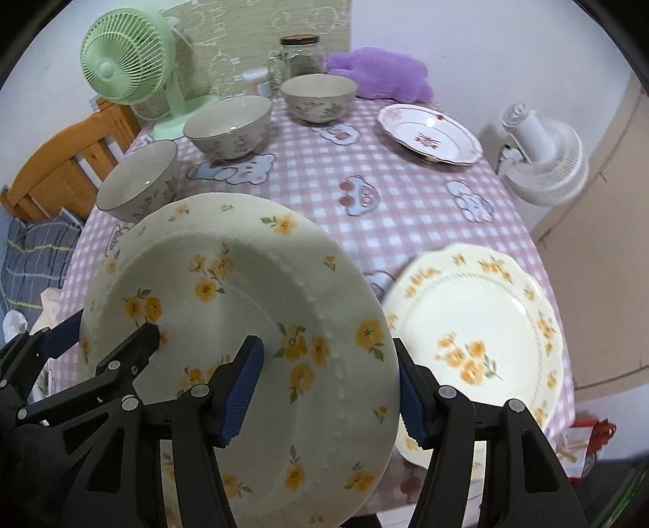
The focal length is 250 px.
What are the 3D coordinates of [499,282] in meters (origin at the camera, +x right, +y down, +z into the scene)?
(0.180, 0.004, 0.209)

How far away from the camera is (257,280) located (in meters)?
0.12

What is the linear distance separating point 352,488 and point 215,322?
0.11 m

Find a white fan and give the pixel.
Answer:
(543,162)

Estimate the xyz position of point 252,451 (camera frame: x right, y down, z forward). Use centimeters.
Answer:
(-3.6, 8.8, 10.1)

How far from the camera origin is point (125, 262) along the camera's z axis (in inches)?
4.71

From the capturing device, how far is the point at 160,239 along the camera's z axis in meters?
0.12

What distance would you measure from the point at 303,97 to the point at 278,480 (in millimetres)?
398

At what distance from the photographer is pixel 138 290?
0.13 metres

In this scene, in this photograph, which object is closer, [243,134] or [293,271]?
[293,271]

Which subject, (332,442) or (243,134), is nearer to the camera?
(332,442)

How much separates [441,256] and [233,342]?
0.18 metres

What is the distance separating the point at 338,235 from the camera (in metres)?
0.26

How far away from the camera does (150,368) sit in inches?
4.72

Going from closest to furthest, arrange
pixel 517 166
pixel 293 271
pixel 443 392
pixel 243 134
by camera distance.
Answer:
pixel 443 392 → pixel 293 271 → pixel 243 134 → pixel 517 166

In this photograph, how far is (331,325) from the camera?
0.331ft

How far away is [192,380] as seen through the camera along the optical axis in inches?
4.70

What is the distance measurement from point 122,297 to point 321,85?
1.398ft
